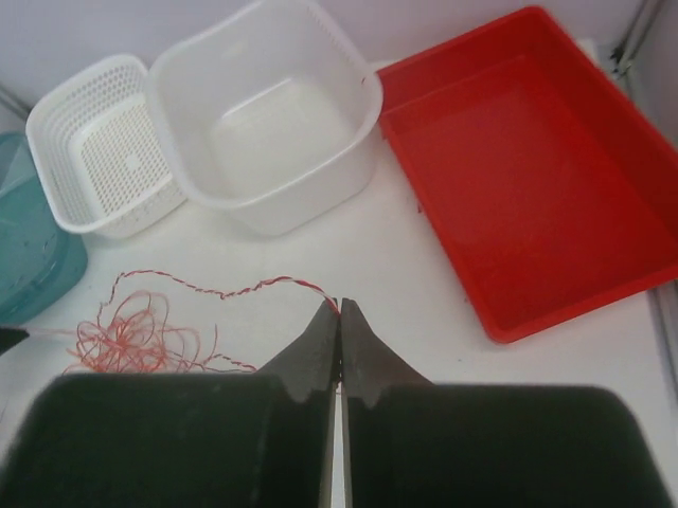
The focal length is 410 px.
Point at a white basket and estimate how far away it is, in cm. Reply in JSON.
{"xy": [109, 185], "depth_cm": 74.9}
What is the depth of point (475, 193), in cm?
59.4
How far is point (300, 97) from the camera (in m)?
0.735
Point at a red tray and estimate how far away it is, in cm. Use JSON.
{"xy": [545, 182], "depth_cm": 57.8}
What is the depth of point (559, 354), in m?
0.493
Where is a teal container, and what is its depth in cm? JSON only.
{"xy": [36, 235], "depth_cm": 74.6}
